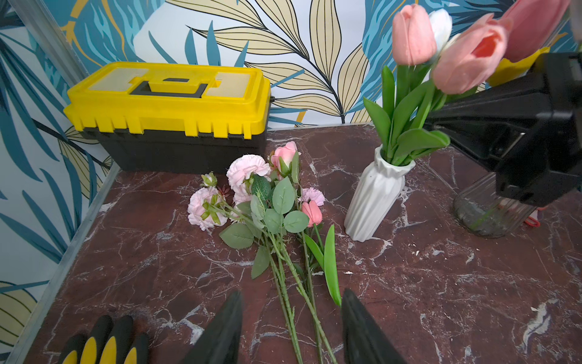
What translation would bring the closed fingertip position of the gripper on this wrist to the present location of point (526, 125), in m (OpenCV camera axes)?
(0.175, -0.089, 0.055)

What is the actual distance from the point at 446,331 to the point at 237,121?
0.460 metres

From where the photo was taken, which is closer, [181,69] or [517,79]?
[517,79]

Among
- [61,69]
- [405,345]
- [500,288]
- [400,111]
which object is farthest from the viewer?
[61,69]

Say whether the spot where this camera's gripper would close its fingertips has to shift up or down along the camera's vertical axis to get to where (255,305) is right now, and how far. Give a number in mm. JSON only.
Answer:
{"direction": "down", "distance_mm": 133}

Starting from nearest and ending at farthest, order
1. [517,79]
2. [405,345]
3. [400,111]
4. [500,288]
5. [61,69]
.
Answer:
[517,79], [400,111], [405,345], [500,288], [61,69]

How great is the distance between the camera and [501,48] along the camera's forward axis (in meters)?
0.140

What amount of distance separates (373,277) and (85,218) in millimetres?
611

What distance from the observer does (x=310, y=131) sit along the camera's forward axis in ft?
2.027

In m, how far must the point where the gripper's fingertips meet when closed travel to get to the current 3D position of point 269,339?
0.262

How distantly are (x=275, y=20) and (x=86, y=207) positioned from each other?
23.26 inches

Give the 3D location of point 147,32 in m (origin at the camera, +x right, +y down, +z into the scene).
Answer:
(-0.305, -0.297, 0.434)

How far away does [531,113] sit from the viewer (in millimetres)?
147

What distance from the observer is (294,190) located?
340 millimetres

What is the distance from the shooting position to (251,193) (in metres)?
0.373

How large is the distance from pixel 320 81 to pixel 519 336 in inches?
24.21

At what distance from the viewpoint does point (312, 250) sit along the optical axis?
1.155 ft

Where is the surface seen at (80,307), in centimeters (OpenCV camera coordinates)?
(-32.1, 18.1, 31.0)

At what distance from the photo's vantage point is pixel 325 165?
1.728 ft

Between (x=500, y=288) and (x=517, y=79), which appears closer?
(x=517, y=79)

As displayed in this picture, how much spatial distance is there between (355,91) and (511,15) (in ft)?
1.592

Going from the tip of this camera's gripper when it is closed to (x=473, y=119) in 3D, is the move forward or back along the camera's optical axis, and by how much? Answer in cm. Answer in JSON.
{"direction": "forward", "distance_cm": 7.8}

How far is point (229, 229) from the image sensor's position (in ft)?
1.258

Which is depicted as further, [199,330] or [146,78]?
[146,78]

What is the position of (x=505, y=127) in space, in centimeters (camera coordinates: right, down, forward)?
(17.2, -4.0, 16.2)

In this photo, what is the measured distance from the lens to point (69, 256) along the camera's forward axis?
1.267ft

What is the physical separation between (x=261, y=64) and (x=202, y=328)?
1.747 feet
